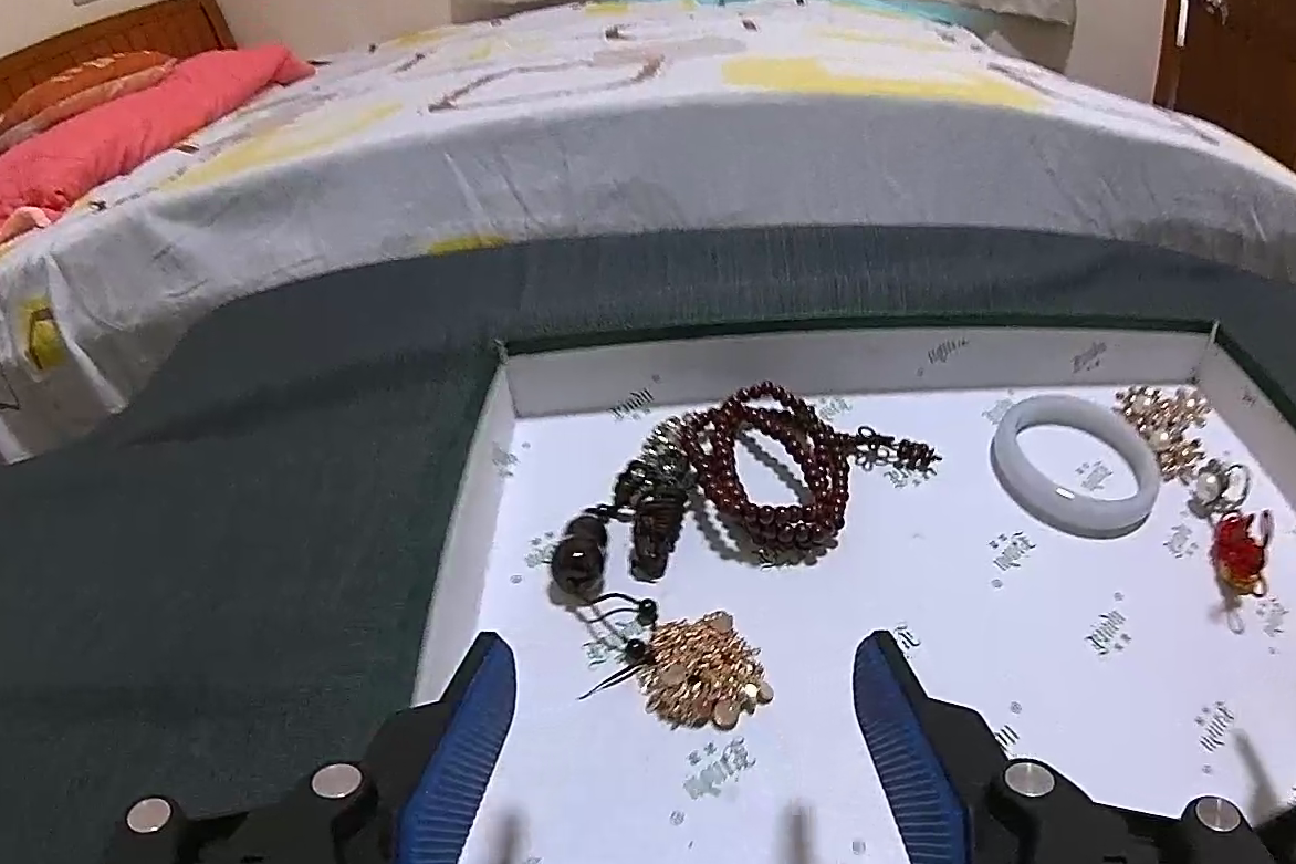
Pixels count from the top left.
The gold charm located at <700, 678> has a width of 1.3 in.
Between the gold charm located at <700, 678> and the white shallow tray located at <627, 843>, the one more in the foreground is the white shallow tray.
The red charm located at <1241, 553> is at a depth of 7.1 in.
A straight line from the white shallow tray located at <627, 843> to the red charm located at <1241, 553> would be 8.7 in long.
